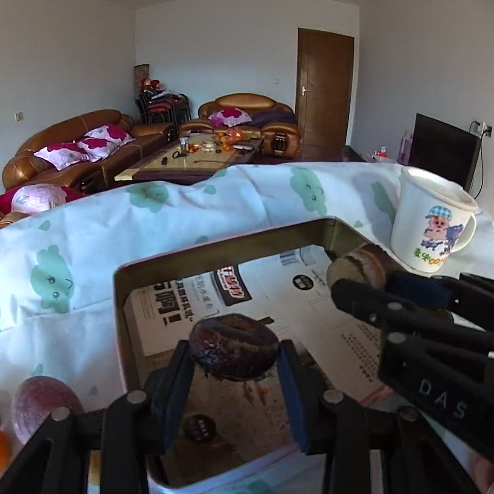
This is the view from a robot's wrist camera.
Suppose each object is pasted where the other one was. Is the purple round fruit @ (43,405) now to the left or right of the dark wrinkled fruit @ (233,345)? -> right
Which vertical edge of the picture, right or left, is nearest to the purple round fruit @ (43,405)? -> left
